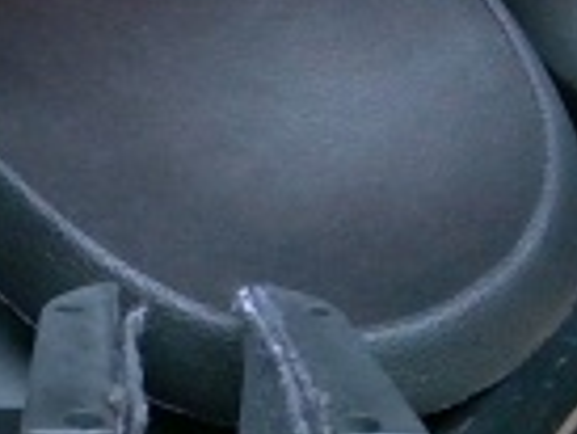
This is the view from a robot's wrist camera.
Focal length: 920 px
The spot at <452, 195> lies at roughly 117mm from the camera.
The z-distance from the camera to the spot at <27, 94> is 116mm.
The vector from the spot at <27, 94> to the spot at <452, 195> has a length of 54mm.
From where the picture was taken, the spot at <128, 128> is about 117mm away.
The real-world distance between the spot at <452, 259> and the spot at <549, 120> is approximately 44mm.
